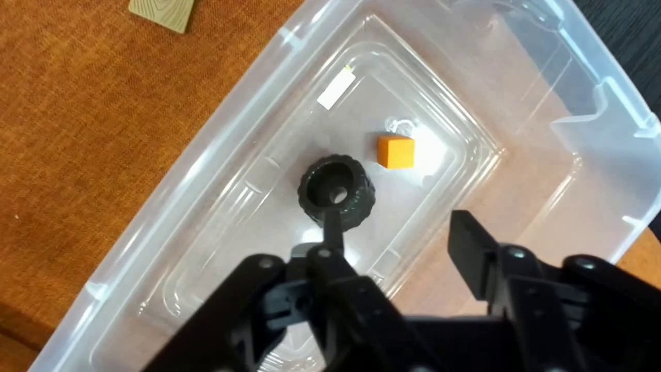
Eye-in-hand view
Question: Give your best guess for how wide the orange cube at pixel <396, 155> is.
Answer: ~3.2 centimeters

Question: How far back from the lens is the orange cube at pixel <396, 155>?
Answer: ~32.5 centimeters

